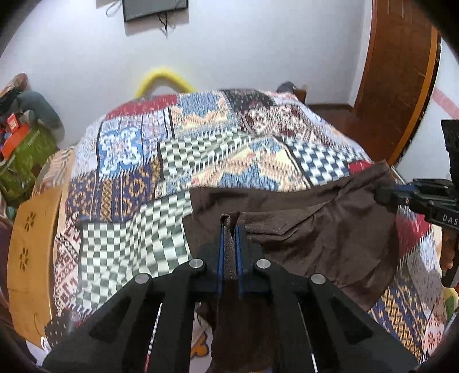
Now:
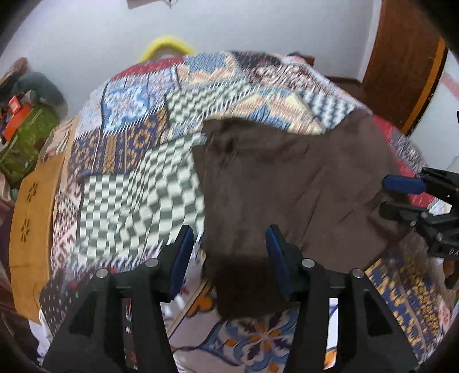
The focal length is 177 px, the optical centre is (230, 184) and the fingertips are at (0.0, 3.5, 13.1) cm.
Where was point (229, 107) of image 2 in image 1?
[220, 162]
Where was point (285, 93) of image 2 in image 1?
[276, 147]
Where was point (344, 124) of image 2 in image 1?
[333, 183]
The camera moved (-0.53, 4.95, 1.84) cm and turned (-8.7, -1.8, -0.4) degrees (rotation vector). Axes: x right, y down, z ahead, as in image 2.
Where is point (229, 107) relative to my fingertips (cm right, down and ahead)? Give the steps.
In image 1: (220, 162)
Lens distortion: too large to triangulate
Depth ≈ 30.1 cm
Right of the camera ≈ -0.2 cm
Down from the camera ≈ -14.2 cm
Offset = (right, down, depth) - fingertips = (-0.2, -14.2, 30.1) - (0.0, 3.5, 13.1) = (-0.2, -17.7, 17.0) cm
Is that point where the fingertips would close? no
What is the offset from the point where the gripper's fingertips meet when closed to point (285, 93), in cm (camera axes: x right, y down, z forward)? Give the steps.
In image 1: (276, 147)
Lens distortion: too large to triangulate
Depth ≈ 26.7 cm
Right of the camera ≈ 9.6 cm
Down from the camera ≈ -16.0 cm
Offset = (right, down, depth) - fingertips = (9.6, -16.0, 26.7) - (0.0, 3.5, 13.1) = (9.6, -19.5, 13.6) cm
Is that point where the fingertips would close? no
